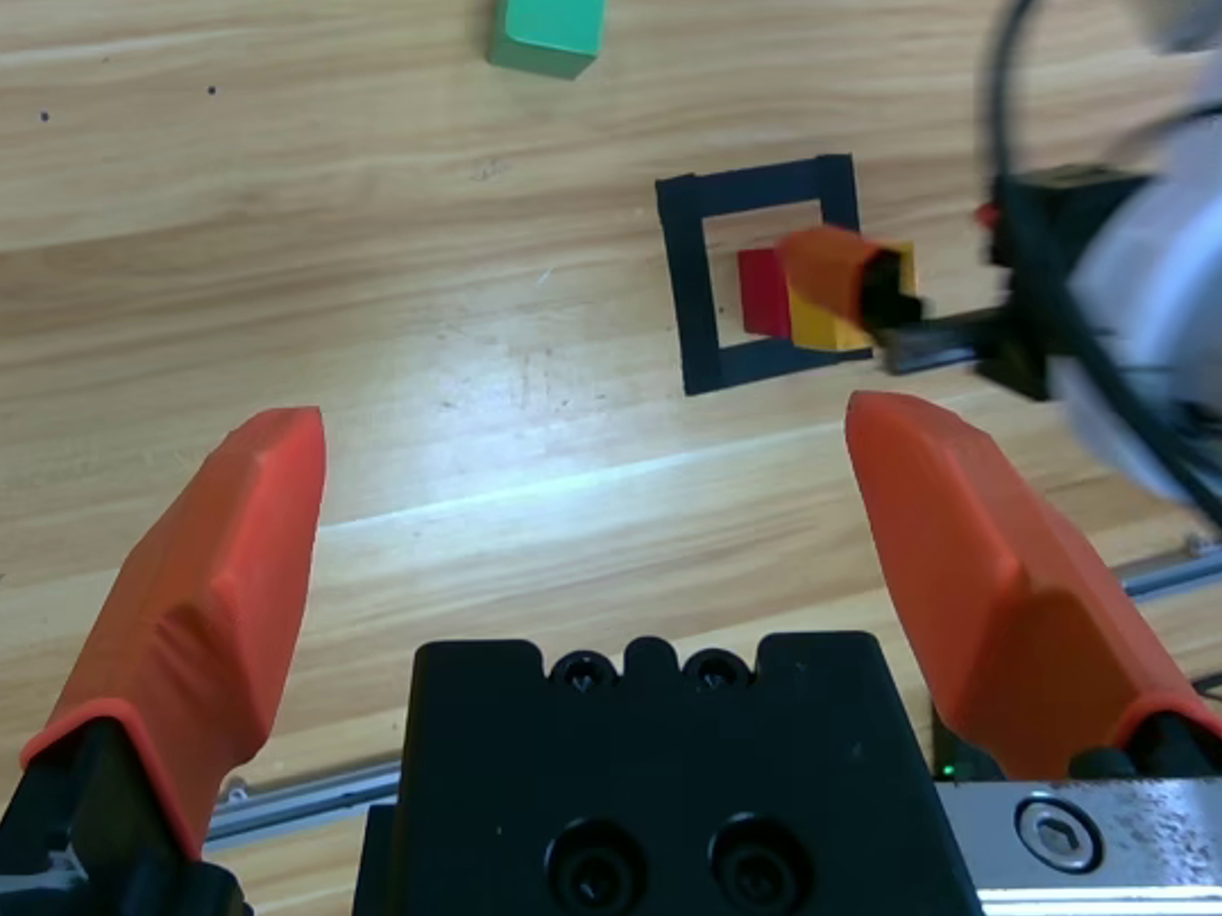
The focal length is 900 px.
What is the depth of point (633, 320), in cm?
42.1
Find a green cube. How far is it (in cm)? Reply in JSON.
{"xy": [554, 12], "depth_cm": 36.0}
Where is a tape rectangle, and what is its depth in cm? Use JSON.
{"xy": [701, 298], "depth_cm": 42.7}
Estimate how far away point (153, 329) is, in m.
0.378
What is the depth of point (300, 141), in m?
0.384
